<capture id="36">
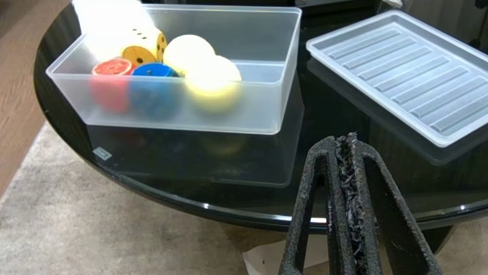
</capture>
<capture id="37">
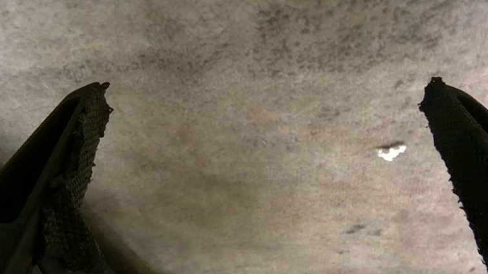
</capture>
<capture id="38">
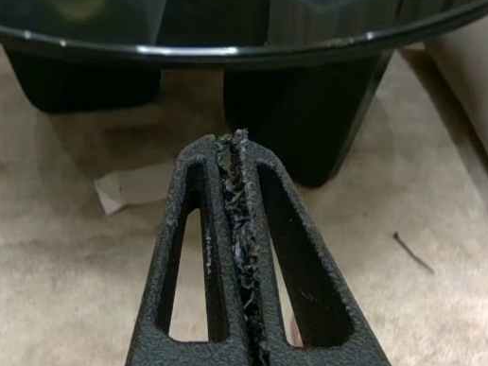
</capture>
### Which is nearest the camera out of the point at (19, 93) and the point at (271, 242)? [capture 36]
point at (271, 242)

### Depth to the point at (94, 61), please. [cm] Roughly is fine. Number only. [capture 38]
53

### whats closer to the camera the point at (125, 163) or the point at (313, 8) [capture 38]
point at (313, 8)

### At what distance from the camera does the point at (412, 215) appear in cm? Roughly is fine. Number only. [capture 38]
95

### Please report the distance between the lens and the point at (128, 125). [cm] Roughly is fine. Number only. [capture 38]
105

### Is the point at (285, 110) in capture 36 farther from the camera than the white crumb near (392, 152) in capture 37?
yep

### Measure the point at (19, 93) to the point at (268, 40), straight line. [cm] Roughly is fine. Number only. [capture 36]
107

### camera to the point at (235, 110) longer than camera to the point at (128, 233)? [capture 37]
nope

